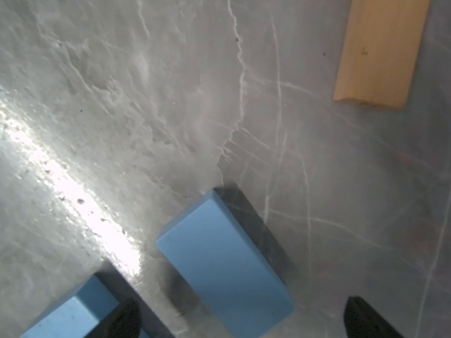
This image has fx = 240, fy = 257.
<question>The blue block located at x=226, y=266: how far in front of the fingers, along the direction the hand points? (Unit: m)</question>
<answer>0.009</answer>
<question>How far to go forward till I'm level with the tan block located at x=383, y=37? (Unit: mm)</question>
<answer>43</answer>
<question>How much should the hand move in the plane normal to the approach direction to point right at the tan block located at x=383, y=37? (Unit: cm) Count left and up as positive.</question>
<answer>-5.4, 9.2</answer>
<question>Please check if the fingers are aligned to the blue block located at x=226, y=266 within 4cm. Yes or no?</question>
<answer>Yes</answer>
